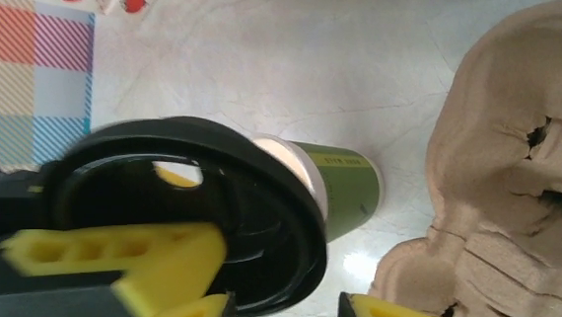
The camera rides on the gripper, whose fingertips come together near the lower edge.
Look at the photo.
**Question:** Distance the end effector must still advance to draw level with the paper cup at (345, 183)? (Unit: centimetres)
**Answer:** Around 15.6 cm

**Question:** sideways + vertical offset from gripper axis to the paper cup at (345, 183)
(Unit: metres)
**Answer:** 0.040 m to the right; 0.049 m down

